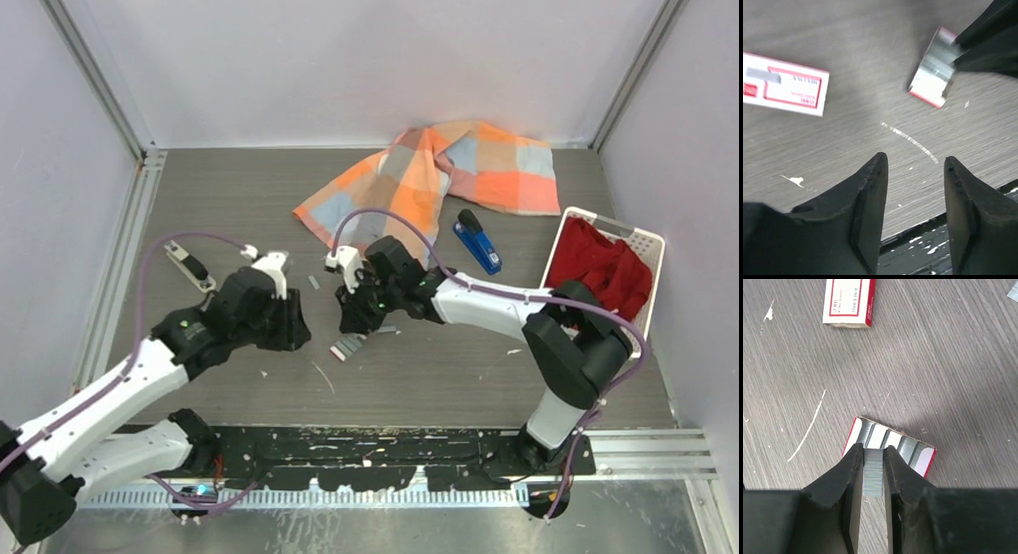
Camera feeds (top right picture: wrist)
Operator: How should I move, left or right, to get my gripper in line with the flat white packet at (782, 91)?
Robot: Left
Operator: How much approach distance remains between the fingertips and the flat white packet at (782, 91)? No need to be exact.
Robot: 0.08 m
